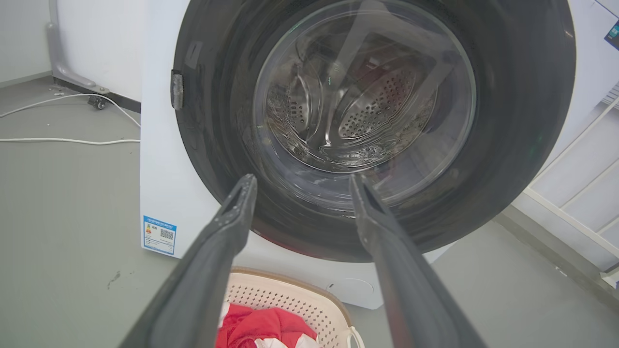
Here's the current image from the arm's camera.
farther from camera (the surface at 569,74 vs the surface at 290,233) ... surface at 290,233
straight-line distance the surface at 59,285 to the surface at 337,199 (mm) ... 586
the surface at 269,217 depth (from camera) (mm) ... 419
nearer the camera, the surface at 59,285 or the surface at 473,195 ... surface at 473,195
